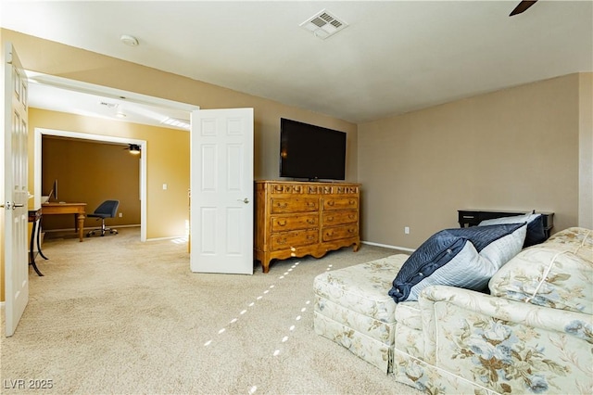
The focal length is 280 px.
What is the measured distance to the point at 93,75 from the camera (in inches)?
111

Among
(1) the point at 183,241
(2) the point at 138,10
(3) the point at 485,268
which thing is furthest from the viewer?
(1) the point at 183,241

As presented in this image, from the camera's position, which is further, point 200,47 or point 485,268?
point 200,47

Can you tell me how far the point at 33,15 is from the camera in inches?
88.0

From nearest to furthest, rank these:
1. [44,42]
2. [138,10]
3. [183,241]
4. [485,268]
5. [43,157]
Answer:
[485,268] < [138,10] < [44,42] < [183,241] < [43,157]

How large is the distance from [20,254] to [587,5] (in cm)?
471

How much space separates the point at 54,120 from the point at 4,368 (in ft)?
15.3

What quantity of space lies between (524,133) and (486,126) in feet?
1.46

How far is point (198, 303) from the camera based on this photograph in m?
2.43

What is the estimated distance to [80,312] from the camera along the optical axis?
7.37 ft

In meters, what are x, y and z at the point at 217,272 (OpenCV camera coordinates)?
(-0.96, 0.91, 3.37)

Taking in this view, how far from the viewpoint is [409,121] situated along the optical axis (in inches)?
186

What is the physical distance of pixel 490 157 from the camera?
3.83m

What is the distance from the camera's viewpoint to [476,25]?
2320 millimetres

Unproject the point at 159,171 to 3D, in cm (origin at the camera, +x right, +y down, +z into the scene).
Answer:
(-286, -55, 577)

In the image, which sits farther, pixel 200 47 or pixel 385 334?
pixel 200 47

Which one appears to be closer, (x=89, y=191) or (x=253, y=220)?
(x=253, y=220)

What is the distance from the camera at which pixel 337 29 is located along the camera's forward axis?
239cm

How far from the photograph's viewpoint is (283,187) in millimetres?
3533

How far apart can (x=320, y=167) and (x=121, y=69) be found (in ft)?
9.09

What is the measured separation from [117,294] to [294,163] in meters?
2.58

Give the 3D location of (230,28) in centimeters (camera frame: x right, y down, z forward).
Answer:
(-57, -147, 239)

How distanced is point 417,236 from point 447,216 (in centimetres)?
60
